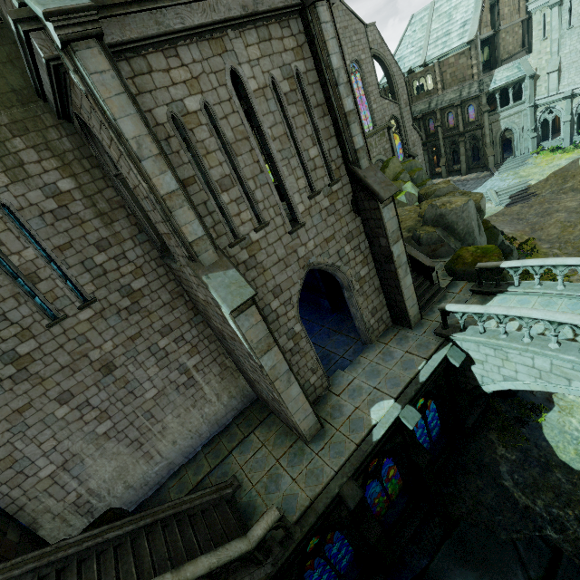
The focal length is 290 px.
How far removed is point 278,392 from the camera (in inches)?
356

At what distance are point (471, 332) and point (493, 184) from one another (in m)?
32.1

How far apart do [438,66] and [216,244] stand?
44219mm

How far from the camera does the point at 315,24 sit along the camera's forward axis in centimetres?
854

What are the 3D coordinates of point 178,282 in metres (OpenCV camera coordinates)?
(-4.23, -0.29, 11.04)

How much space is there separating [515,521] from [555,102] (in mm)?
42266

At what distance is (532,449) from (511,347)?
667cm

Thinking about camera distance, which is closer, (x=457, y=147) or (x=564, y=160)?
(x=564, y=160)

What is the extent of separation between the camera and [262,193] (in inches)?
348

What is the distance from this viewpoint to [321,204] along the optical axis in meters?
10.2

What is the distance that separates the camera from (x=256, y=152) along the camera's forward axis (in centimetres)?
850

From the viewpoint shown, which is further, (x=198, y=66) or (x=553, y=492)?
(x=553, y=492)

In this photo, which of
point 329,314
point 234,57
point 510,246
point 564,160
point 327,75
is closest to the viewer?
point 234,57

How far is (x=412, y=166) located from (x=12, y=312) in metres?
36.1

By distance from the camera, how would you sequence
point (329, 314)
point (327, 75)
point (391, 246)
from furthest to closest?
point (329, 314), point (391, 246), point (327, 75)

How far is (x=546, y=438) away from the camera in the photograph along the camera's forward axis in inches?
505

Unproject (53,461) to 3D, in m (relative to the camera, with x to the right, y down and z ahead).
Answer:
(-7.65, 5.55, 9.37)

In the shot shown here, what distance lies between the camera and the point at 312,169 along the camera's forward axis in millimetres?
9727

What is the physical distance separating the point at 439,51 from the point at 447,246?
34177 millimetres

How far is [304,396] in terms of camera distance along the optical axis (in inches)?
384

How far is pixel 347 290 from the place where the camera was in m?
11.9

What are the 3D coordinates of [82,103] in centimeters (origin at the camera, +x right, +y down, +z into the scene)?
(-461, -415, 646)

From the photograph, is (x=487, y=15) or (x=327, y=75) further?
(x=487, y=15)
